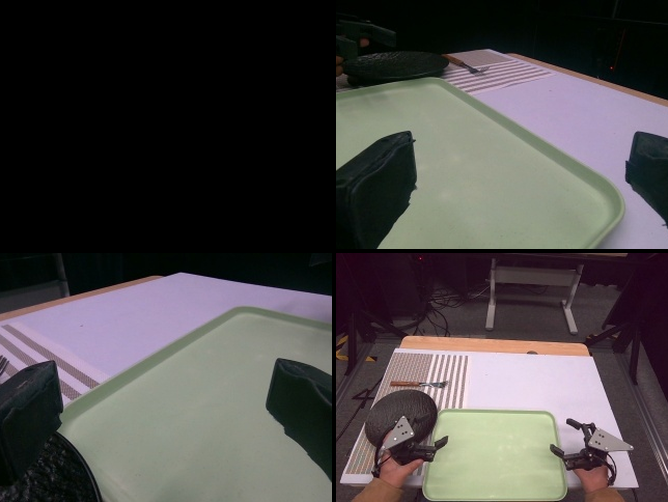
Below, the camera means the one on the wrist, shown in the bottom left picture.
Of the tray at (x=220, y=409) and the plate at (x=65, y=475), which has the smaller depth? The plate is closer to the camera.
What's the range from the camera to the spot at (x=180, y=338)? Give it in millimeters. Its depth is about 283 mm.
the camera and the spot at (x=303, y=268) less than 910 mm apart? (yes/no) yes
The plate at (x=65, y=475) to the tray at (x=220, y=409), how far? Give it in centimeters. About 13.3 cm, straight-line.
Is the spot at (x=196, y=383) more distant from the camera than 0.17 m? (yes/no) yes
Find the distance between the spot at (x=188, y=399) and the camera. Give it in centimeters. The depth is 20.8 cm.
